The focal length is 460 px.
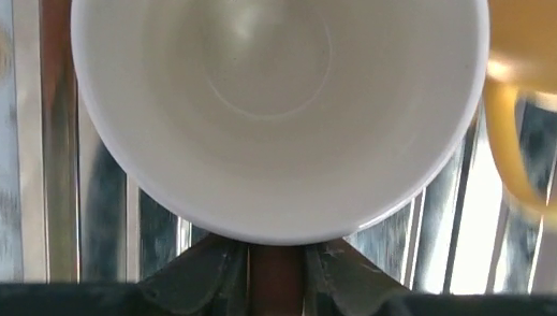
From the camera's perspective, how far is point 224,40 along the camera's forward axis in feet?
0.435

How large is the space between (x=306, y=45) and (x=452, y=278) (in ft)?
0.498

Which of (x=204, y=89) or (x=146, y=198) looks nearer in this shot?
(x=204, y=89)

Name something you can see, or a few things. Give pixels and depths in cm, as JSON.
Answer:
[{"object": "tray", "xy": [56, 101], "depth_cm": 18.3}]

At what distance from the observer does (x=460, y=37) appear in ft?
0.323

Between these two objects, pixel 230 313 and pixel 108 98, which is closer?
pixel 230 313

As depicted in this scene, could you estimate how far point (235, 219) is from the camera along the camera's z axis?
3.86 inches

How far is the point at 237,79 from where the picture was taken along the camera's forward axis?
0.136m

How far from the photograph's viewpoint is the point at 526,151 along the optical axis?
0.217 meters

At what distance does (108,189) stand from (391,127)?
13.3 cm

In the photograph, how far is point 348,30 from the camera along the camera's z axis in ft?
0.417

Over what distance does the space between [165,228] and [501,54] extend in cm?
15.0

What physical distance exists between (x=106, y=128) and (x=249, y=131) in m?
0.046

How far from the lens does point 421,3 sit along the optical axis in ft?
0.346

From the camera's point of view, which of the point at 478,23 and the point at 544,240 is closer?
the point at 478,23

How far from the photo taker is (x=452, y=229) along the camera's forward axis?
22.2cm

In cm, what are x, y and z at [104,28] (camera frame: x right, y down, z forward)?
(-3.6, -2.7, 9.6)

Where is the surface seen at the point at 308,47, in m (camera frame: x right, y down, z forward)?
(0.009, -0.033, 0.136)
